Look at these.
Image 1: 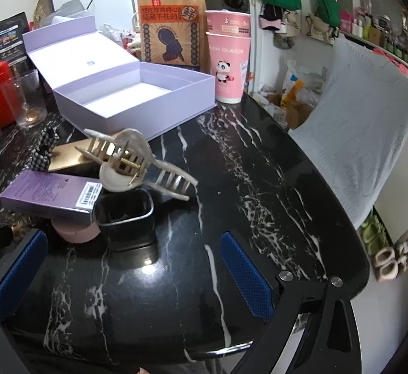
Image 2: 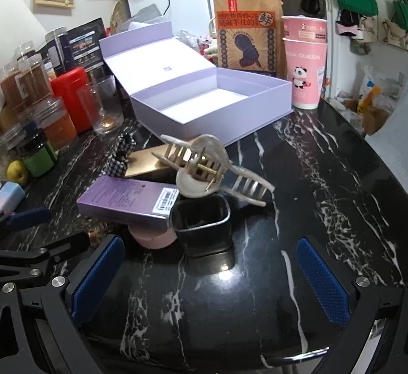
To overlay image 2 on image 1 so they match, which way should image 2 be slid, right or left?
left
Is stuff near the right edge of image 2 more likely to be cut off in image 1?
no
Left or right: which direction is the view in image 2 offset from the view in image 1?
left
